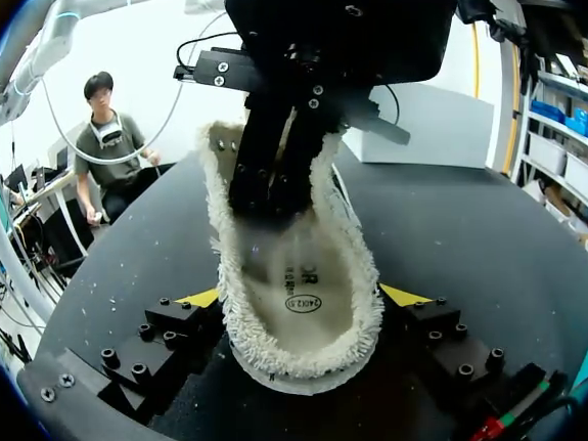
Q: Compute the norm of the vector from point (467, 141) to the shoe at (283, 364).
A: 17.3 inches
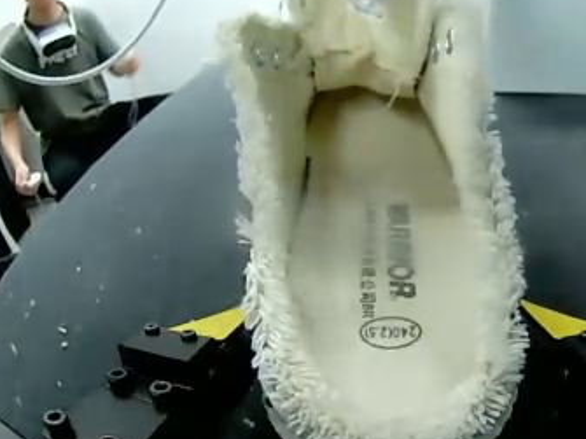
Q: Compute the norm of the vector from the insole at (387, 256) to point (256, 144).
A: 2.2 inches
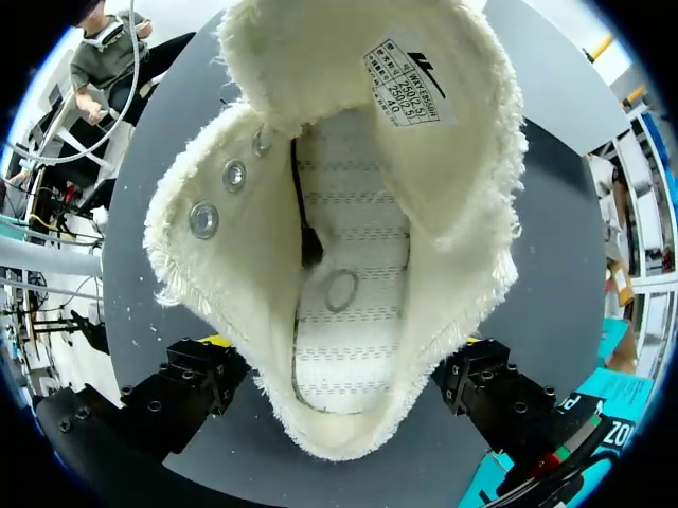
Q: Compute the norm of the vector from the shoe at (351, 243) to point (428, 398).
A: 5.1 inches
